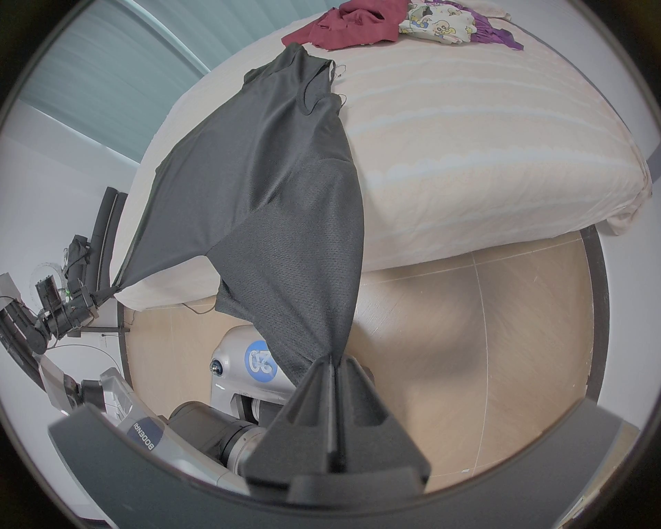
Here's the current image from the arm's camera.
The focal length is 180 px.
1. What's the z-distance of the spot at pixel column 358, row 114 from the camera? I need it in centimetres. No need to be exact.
about 18 cm
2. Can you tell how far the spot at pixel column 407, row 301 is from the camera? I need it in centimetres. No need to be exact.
about 52 cm
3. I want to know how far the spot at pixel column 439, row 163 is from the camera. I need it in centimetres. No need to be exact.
about 15 cm
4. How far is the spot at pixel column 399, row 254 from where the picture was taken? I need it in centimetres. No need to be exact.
about 25 cm
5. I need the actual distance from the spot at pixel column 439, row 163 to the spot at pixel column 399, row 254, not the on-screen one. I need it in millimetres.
about 134 mm
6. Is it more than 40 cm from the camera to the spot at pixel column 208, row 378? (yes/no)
yes
